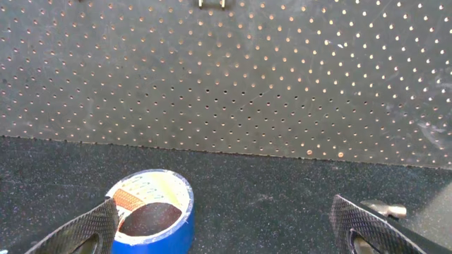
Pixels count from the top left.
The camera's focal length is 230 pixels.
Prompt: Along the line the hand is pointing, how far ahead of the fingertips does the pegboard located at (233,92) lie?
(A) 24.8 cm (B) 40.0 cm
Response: (A)

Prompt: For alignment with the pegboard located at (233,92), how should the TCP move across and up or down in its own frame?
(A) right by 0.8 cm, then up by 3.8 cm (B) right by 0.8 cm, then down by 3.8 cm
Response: (B)

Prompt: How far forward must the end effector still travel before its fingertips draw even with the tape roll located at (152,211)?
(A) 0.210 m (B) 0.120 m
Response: (B)

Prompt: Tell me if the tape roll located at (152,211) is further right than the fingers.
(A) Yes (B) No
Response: (B)

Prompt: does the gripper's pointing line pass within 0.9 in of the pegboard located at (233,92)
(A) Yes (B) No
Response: (B)

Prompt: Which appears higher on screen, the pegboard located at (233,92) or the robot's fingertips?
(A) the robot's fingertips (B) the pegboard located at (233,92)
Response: (B)

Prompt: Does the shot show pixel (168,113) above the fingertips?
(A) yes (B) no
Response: (A)

